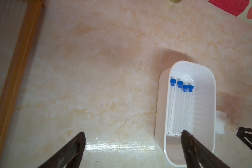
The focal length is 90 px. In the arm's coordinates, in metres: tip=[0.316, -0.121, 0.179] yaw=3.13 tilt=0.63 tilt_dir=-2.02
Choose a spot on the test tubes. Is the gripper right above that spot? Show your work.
Test tubes: at (178, 107)
Spot straight below the gripper: (113, 108)
Gap right in the image ≈ 0.212 m
Gap up in the image ≈ -0.009 m
Image right, in the arm's axes = (cos(yaw), sin(yaw)) = (cos(3.13), sin(3.13)) = (-1.000, 0.012)
Image up, in the arm's axes = (-sin(yaw), cos(yaw)) = (-0.012, -1.000)
Move = gap right × image right + gap up × image up = 0.212 × (-1.000, 0.012) + (-0.009) × (-0.012, -1.000) = (-0.212, 0.012) m
Target = tip + move = (0.316, -0.121) + (-0.212, 0.012) = (0.104, -0.109) m
Length of the move = √((-0.212)² + 0.012²) = 0.212 m
Lined up (within 0.02 m)? 0.212 ≥ 0.02, so no
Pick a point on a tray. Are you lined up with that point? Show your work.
Tray: at (214, 101)
Spot straight below the gripper: (113, 108)
Gap right in the image ≈ 0.280 m
Gap up in the image ≈ 0.013 m
Image right, in the arm's axes = (cos(yaw), sin(yaw)) = (cos(3.13), sin(3.13)) = (-1.000, 0.012)
Image up, in the arm's axes = (-sin(yaw), cos(yaw)) = (-0.012, -1.000)
Move = gap right × image right + gap up × image up = 0.280 × (-1.000, 0.012) + 0.013 × (-0.012, -1.000) = (-0.280, -0.010) m
Target = tip + move = (0.316, -0.121) + (-0.280, -0.010) = (0.036, -0.131) m
Length of the move = √((-0.280)² + (-0.010)²) = 0.280 m
Lined up (within 0.02 m)? 0.280 ≥ 0.02, so no
